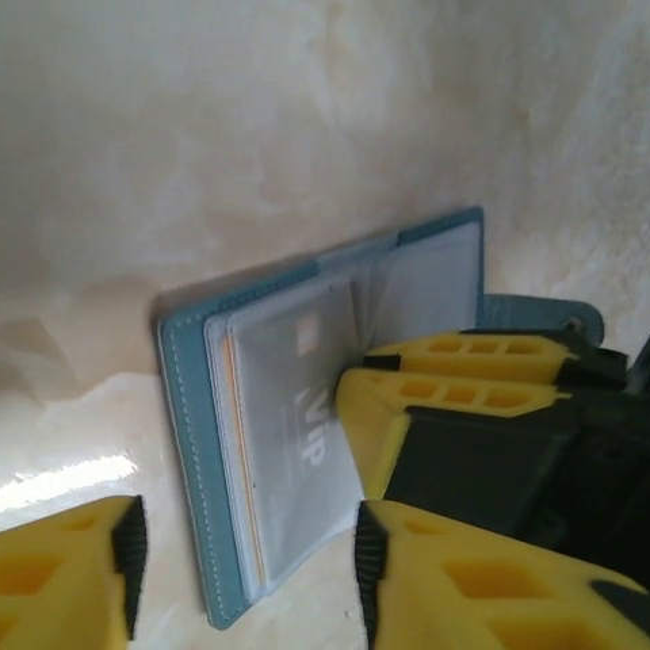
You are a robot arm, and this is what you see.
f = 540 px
In the left-right direction, how far is the card holder at <186, 432> from the fingers?
=> left 1.7 cm
What is the distance that the fingertips are from the grey card at <301, 400>?
=> 7.4 cm
What forward advance puts the fingertips level with the card holder at <186, 432>?
=> 4.5 cm
